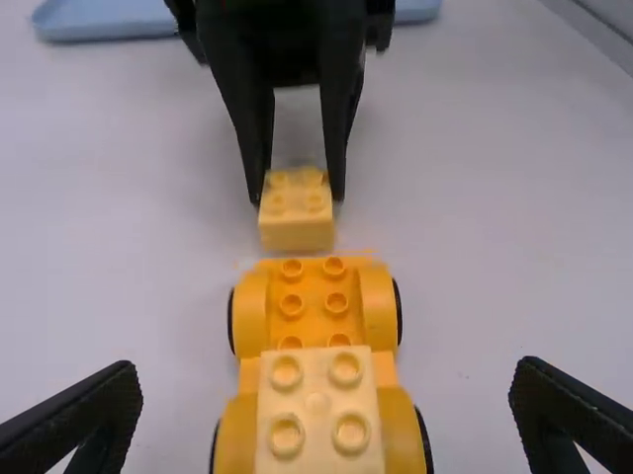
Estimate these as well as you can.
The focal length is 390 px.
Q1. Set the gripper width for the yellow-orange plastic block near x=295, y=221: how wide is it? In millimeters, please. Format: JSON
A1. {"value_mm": 32}

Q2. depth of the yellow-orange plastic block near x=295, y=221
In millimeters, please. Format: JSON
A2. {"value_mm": 168}

